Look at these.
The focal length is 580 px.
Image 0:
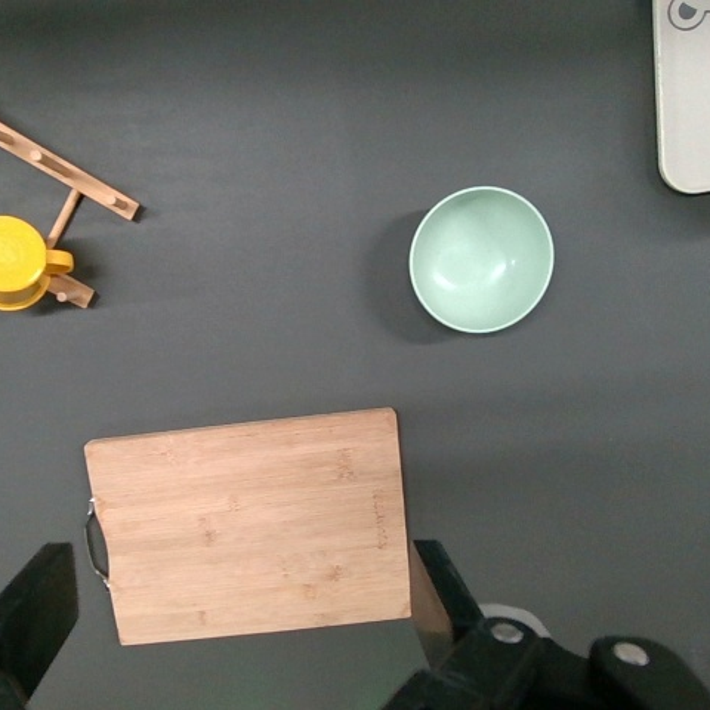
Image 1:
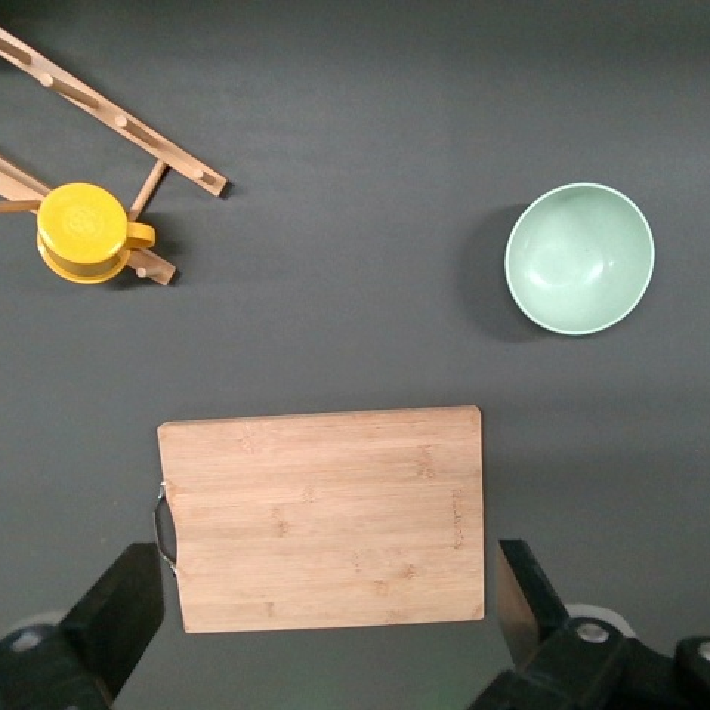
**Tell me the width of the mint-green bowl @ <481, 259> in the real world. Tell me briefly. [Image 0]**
5.3 inches, roughly.

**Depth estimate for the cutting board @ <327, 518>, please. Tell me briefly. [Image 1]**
Close to 23.8 inches.

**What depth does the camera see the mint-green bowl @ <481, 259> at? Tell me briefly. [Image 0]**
22.6 inches or so.

